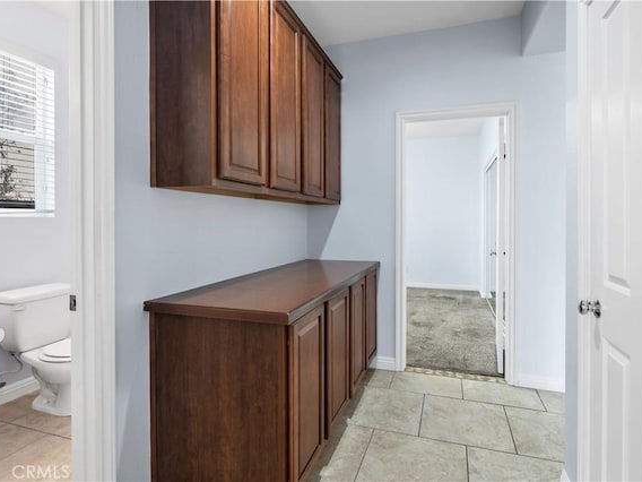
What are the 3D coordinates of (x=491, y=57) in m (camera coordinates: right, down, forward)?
(1.28, -1.38, 2.97)

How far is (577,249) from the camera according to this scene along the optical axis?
163 cm

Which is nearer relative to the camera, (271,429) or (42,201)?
(271,429)

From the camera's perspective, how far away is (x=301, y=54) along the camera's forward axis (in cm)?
246

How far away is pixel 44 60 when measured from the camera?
8.97 feet

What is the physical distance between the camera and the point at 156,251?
168 cm

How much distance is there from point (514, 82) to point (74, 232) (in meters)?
3.00

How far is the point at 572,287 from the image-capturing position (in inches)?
66.7

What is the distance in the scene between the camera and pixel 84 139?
1.37 meters

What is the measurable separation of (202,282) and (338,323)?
0.75 meters

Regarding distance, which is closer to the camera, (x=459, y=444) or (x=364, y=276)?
(x=459, y=444)

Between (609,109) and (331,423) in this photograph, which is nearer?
(609,109)

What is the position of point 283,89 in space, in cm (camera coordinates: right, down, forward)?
(-22, -86, 223)

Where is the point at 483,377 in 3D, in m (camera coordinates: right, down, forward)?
(1.26, 1.06, 3.07)

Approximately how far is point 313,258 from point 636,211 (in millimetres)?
2528

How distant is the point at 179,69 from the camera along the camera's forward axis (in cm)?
160

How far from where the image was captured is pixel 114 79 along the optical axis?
56.8 inches

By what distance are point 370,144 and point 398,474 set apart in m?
2.37

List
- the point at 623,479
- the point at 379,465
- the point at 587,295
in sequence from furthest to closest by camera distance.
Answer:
the point at 379,465 → the point at 587,295 → the point at 623,479

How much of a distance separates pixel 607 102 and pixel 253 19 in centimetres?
154

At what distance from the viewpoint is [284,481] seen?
1459 millimetres

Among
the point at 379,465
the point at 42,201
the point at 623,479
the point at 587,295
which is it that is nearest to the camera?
the point at 623,479

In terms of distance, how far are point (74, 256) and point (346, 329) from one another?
1.45m
